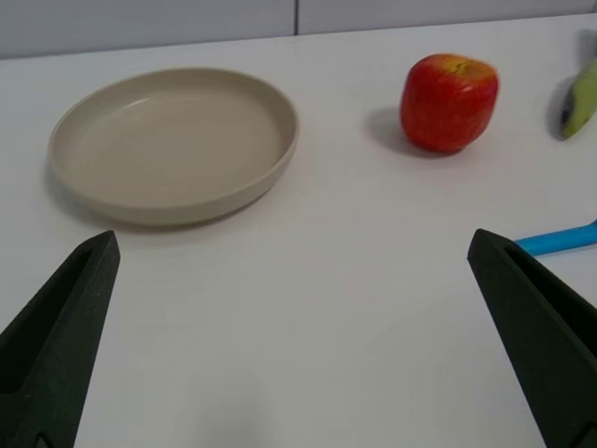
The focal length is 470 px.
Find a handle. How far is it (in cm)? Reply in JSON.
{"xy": [577, 236], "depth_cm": 32.6}
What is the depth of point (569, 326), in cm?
8.8
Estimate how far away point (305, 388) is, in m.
0.263
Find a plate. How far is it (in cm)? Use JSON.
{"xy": [173, 145], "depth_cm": 42.6}
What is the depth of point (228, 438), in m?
0.245
